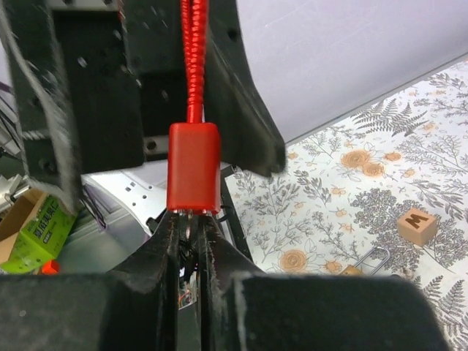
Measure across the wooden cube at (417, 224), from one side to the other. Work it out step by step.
Physical size ~ 3.8 cm
Edge pixels: (410, 240), (424, 213)
Apparent size = sqrt((424 - 410)**2 + (240 - 213)**2) = 30 px
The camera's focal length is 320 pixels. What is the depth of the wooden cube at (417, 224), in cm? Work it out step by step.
Depth = focal length * physical size / apparent size = 320 * 3.8 / 30 = 40.5 cm
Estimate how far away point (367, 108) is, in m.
0.62
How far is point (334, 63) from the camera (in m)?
0.66
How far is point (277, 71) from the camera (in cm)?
65.9
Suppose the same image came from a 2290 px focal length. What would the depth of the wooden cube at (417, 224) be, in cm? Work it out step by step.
Depth = focal length * physical size / apparent size = 2290 * 3.8 / 30 = 290.1 cm
